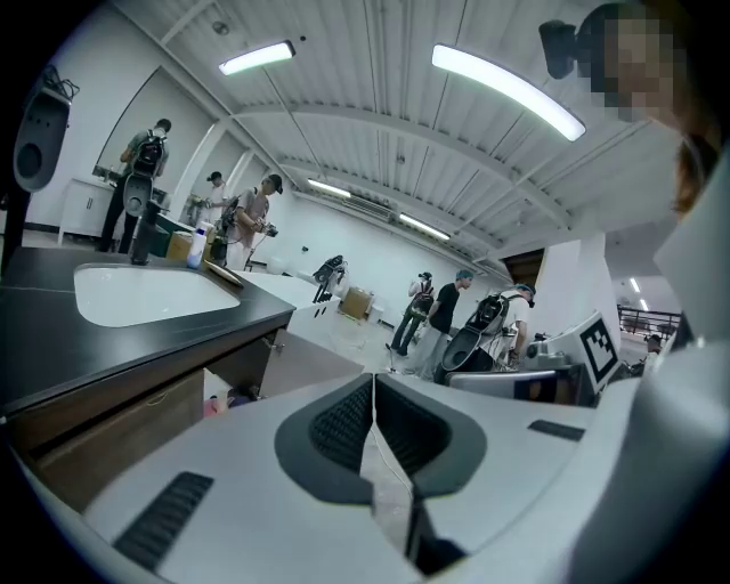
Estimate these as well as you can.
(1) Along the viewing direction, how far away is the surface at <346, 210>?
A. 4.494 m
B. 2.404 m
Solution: A
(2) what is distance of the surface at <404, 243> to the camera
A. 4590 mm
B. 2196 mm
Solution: A
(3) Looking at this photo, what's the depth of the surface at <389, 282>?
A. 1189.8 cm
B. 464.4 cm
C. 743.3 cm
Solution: B
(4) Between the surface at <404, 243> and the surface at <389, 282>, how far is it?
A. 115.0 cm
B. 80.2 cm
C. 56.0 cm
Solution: A
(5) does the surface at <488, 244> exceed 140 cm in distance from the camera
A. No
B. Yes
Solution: B
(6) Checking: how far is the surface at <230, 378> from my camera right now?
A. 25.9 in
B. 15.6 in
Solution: A
